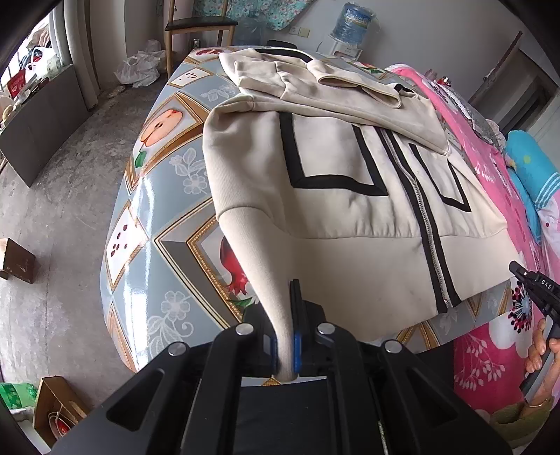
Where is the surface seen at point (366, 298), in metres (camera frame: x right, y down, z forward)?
(0.070, 0.051, 0.160)

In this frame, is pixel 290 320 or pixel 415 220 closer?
pixel 290 320

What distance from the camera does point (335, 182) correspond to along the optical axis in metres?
0.202

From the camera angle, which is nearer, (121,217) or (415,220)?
(121,217)

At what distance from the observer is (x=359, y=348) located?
67 mm

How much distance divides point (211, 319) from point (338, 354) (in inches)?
4.01

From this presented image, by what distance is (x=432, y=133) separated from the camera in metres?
0.314

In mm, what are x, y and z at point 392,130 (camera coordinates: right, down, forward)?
(186, -175, 291)

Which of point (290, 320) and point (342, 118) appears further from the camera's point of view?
point (342, 118)

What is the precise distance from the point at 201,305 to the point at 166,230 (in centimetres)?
6.7

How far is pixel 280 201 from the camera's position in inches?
6.37

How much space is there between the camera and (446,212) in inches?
8.94

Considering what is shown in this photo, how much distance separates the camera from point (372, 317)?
0.508 feet

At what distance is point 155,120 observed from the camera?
0.223m

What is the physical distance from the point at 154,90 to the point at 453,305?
1.535 metres

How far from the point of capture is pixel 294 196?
189 mm

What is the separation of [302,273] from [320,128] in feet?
0.602

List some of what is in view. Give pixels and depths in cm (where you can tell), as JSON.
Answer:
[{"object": "cream zip-up hoodie", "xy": [350, 217], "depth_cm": 18.7}, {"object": "pink floral blanket", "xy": [486, 350]}, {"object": "water jug", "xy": [354, 19]}, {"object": "desk", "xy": [157, 195], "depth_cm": 17.0}, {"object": "wooden chair", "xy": [196, 27]}]
